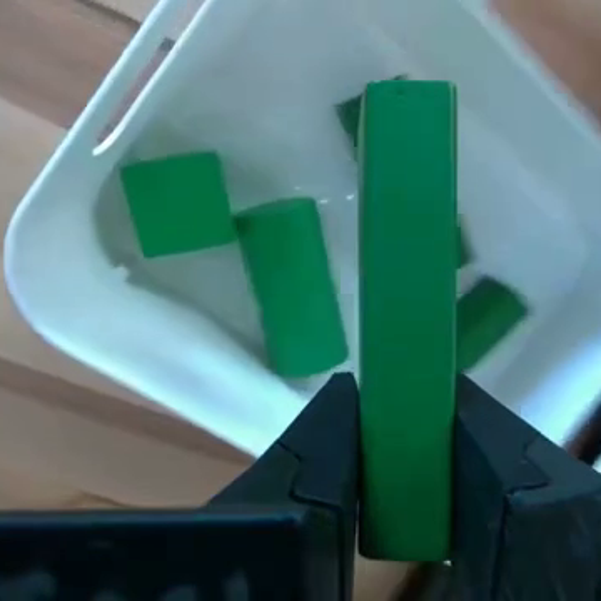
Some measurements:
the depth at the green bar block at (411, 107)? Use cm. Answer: 8
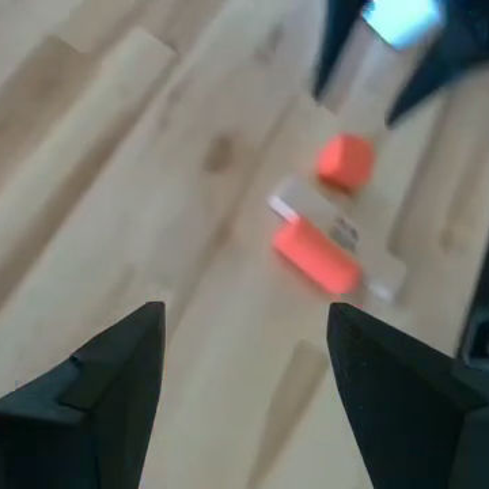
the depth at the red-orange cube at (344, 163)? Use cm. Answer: 34
